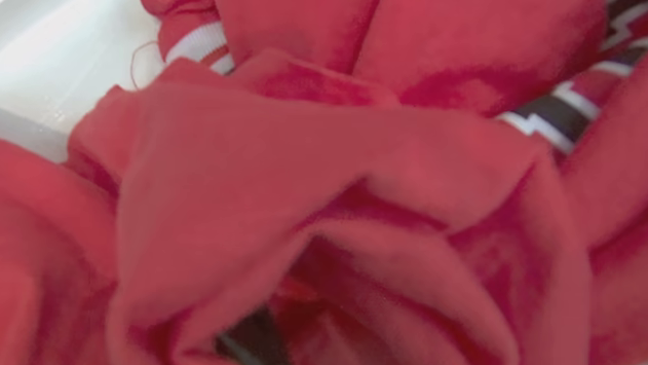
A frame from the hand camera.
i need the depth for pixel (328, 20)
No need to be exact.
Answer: Approximately 118 mm.
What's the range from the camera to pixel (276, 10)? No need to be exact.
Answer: Somewhere near 125 mm.
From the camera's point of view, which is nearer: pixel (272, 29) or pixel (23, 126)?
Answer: Pixel (272, 29), by the look of it.
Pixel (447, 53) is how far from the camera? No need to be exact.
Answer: About 113 mm from the camera.
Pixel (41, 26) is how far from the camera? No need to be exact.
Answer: About 151 mm from the camera.
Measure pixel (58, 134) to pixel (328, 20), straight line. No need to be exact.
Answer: Close to 102 mm.
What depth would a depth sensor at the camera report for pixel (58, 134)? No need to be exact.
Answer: I'd estimate 160 mm.
